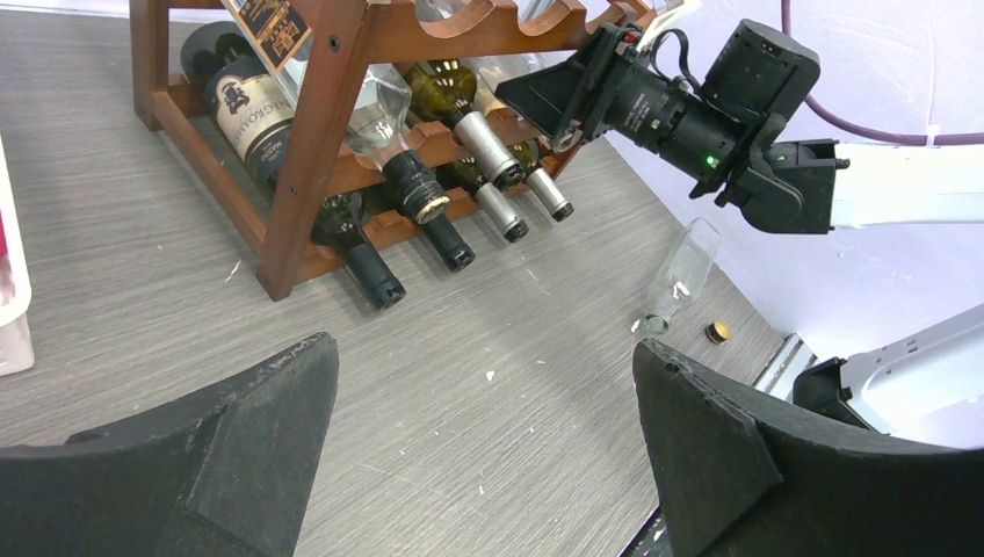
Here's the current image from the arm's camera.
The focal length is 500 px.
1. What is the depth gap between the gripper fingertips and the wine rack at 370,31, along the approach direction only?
17.3 cm.
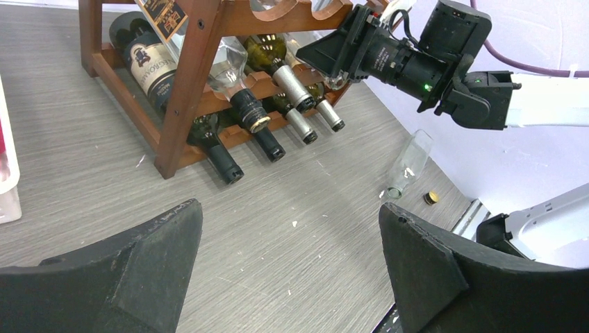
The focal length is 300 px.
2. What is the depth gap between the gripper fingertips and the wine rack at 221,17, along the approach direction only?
17.2 cm.
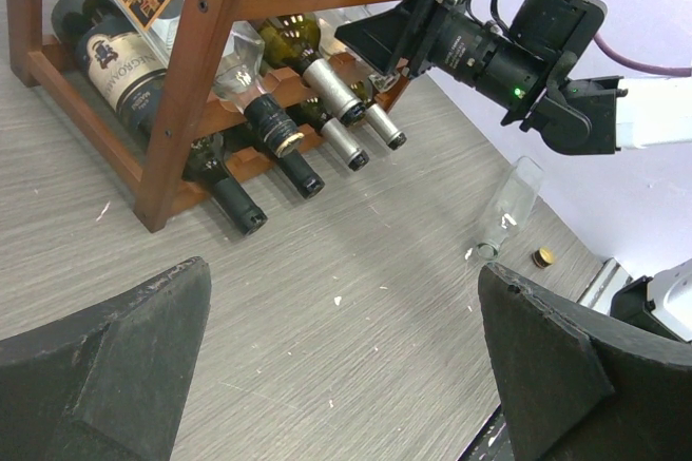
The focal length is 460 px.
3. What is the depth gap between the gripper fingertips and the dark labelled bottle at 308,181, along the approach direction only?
26.8 cm.
